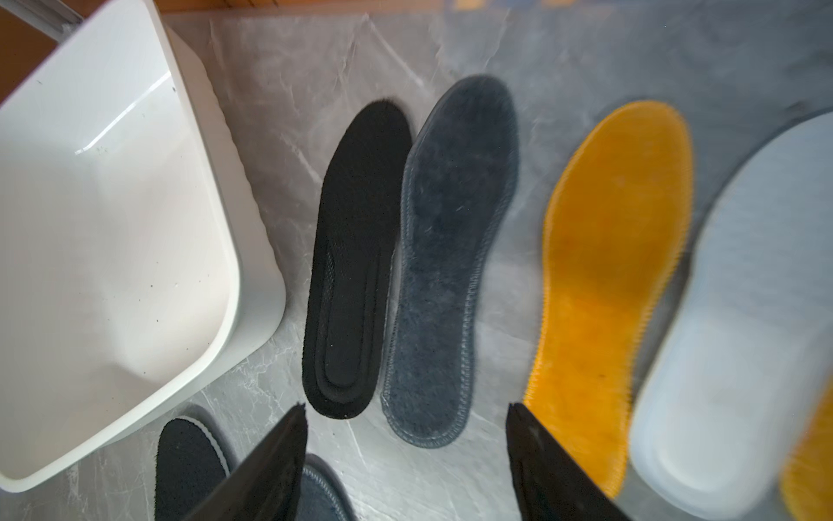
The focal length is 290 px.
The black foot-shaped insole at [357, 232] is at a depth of 24.0 cm.
